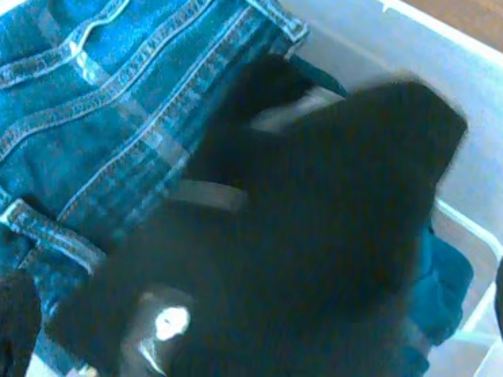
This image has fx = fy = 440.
What is the remaining forward travel for the fingers to reach the jeans at (43, 127)?
a) 11.5 inches b) 5.9 inches
-> b)
Work out how far left or right the jeans at (43, 127) is from the claw.
a) left: 4.5 inches b) right: 4.5 inches
-> a)
